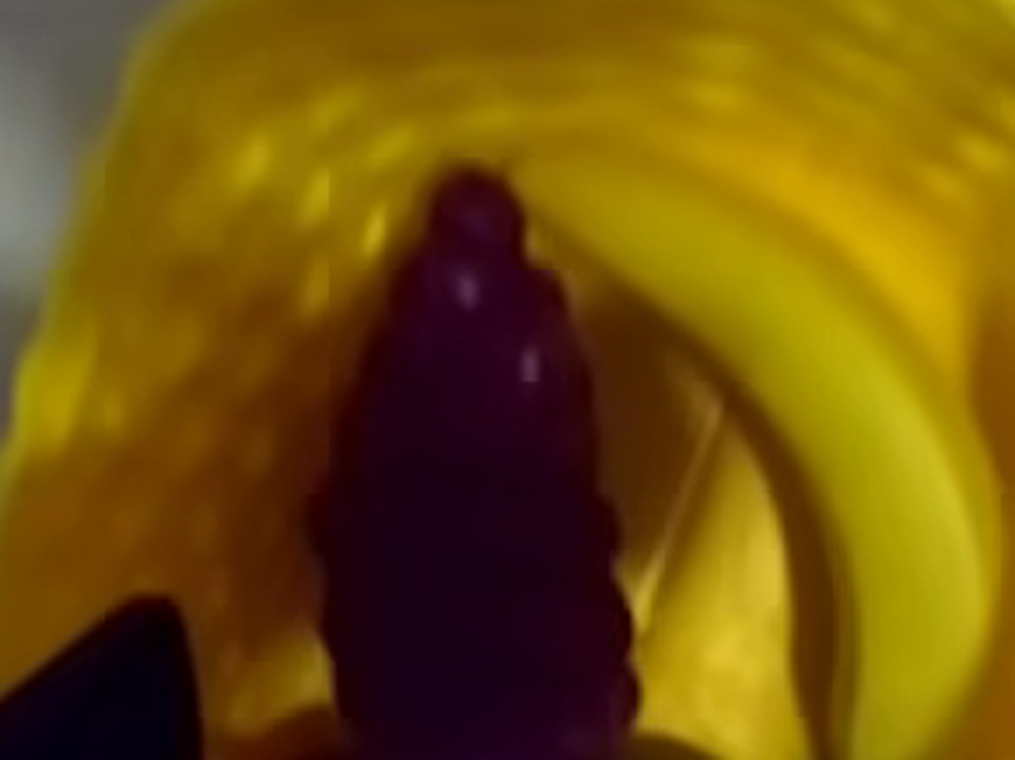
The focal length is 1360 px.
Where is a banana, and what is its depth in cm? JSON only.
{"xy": [712, 257], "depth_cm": 26.0}
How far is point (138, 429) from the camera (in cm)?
22.1
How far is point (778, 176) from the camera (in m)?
0.261
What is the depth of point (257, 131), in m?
0.222
